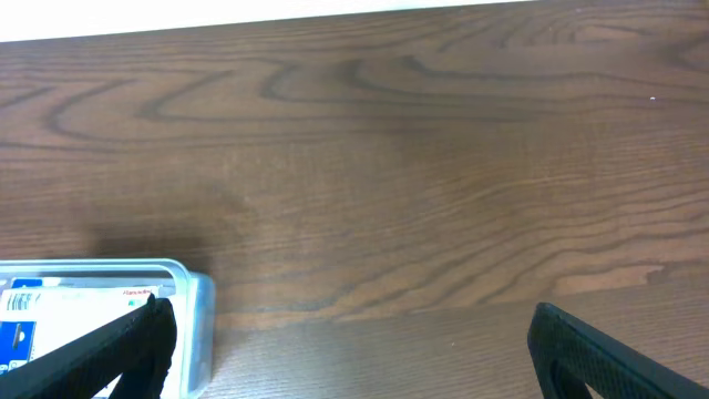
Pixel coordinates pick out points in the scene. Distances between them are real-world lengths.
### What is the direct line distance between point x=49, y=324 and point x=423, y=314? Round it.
About 13 inches

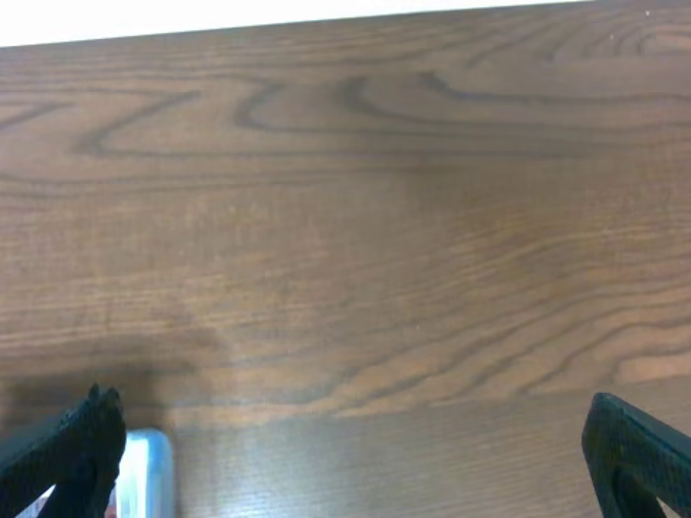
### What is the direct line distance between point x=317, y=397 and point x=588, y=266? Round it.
About 10 inches

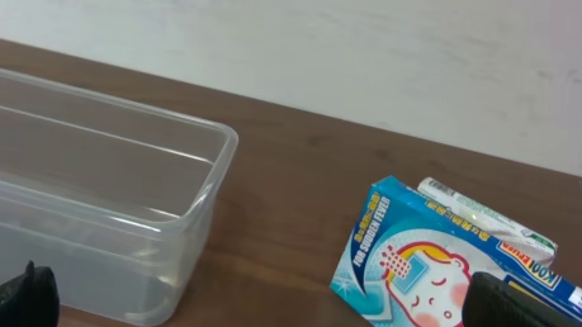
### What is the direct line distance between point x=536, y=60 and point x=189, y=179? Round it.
About 19 inches

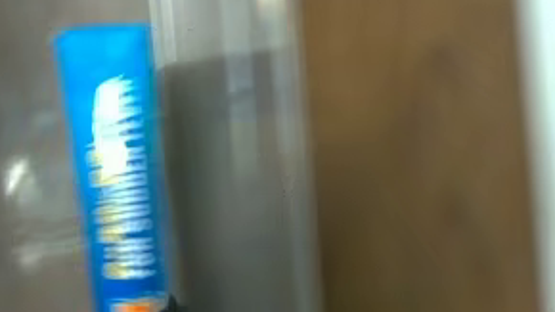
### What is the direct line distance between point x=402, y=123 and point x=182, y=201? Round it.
About 6 inches

